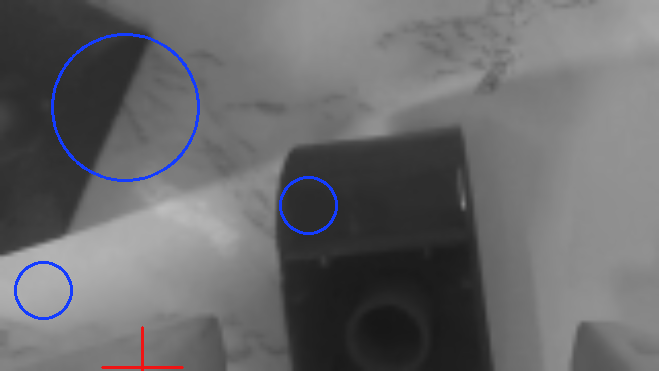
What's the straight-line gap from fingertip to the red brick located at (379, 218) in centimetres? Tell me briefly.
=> Around 2.5 cm to the red brick located at (379, 218).
